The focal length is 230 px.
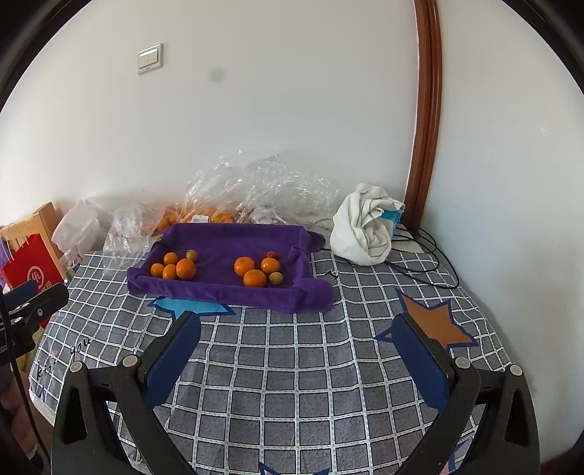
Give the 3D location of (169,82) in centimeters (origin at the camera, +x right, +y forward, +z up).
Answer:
(-35.2, 42.2, 46.3)

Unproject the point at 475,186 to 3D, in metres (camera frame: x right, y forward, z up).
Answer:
(0.425, 0.391, 0.147)

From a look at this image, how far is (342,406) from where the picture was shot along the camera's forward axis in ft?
0.741

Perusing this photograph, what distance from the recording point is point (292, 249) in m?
0.434

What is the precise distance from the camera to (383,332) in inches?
12.57

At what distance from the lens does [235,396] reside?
9.34 inches

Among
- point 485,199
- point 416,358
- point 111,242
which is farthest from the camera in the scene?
point 111,242

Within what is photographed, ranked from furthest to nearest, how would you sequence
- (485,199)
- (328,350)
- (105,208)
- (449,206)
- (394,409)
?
1. (105,208)
2. (449,206)
3. (485,199)
4. (328,350)
5. (394,409)

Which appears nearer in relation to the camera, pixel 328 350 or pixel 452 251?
pixel 328 350

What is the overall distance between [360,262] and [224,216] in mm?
363

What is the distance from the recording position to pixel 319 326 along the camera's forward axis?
1.105 feet

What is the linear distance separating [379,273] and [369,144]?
1.247ft

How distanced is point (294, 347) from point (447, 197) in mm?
546

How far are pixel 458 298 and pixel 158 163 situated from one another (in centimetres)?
86.0

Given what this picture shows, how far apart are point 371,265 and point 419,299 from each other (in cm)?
12.9

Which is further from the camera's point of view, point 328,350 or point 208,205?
point 208,205

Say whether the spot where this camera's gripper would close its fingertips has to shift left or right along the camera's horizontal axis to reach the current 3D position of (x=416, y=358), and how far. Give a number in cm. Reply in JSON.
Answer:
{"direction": "right", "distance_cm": 5.1}

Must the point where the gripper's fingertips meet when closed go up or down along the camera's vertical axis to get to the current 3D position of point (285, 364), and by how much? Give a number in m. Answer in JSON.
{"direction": "down", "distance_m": 0.124}

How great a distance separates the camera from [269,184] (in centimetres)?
57.9

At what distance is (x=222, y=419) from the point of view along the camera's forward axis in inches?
8.27

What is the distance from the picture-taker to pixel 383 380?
0.251 metres

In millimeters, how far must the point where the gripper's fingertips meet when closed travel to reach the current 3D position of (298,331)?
220

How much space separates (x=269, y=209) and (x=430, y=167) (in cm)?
49.0

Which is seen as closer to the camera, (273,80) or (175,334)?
(175,334)

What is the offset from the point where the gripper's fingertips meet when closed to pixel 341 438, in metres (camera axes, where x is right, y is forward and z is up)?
(0.052, 0.062, -0.187)

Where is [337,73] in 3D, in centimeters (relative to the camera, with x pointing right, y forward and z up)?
(11.1, 45.8, 46.6)

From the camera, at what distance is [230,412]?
0.719 feet
